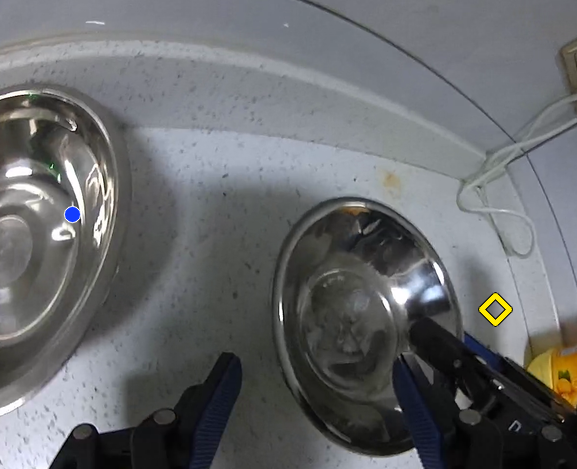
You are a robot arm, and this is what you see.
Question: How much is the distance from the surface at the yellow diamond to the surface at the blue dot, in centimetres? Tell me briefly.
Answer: Around 35.7 centimeters, point to point.

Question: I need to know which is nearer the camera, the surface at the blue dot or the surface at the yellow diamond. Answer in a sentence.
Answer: The surface at the blue dot sits closer.

